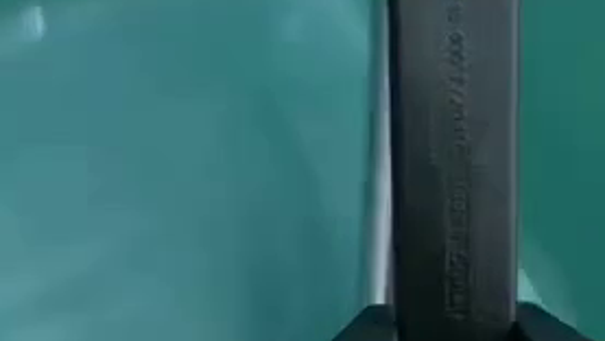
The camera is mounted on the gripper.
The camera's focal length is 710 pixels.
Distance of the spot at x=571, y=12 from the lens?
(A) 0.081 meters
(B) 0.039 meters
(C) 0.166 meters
C
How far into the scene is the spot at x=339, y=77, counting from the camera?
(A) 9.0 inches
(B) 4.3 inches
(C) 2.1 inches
A
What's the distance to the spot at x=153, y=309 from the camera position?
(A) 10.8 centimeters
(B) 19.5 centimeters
B
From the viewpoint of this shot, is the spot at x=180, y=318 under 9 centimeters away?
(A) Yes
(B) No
B
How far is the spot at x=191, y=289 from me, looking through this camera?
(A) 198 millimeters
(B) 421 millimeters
A
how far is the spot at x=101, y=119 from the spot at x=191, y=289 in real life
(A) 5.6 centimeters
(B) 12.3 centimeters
A
